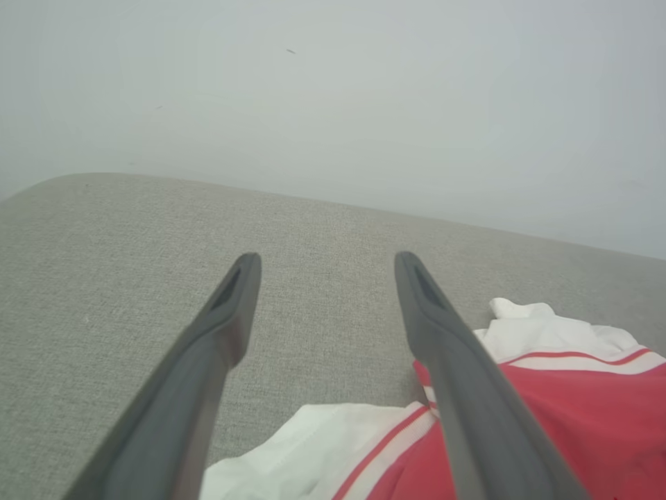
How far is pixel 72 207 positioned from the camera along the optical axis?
35.7 cm

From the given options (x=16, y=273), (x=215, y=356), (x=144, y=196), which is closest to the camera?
(x=215, y=356)

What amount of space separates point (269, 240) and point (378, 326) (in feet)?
0.481

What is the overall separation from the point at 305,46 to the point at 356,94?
10.3cm

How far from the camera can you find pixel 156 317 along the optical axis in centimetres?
25.0

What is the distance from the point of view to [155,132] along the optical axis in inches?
22.53

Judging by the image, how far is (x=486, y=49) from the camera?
0.487 meters

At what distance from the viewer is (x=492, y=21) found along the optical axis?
46.6cm

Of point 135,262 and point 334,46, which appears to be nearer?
point 135,262

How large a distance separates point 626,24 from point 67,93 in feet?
2.900

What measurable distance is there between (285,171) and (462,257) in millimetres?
353

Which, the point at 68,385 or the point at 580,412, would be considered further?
the point at 68,385

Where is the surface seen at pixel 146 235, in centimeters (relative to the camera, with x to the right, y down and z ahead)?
(-18.2, -1.4, 32.8)

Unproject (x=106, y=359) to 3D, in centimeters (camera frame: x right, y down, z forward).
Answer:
(-14.7, 7.1, 21.9)

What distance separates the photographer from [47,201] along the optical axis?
36.5 centimetres

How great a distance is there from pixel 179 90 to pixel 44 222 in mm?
310

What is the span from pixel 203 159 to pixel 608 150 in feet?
2.331

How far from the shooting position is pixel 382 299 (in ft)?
0.983

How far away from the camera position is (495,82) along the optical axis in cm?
51.1

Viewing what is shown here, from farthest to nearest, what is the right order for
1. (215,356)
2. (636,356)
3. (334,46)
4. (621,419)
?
(334,46) > (636,356) > (621,419) > (215,356)

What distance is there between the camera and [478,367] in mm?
67

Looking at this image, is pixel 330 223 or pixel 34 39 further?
pixel 34 39

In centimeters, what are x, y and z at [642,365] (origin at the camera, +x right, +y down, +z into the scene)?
(21.3, 8.0, 22.3)
